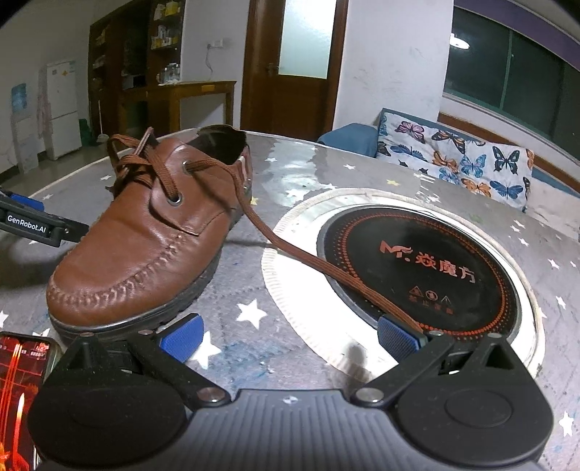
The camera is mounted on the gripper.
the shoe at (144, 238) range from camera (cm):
15.7
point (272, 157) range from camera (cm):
46.0
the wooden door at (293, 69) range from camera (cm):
207.2
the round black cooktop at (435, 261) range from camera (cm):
25.6
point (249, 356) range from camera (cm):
14.9
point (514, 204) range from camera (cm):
131.8
